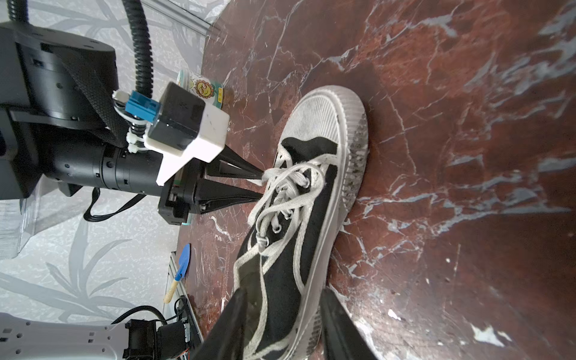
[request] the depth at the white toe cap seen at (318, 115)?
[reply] 17.2cm.
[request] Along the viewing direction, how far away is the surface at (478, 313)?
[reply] 11.5cm.
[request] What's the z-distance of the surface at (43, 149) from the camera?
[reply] 17.9cm.
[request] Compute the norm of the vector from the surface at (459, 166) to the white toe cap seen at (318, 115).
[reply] 10.2cm.
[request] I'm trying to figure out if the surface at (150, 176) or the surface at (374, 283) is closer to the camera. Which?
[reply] The surface at (374, 283).
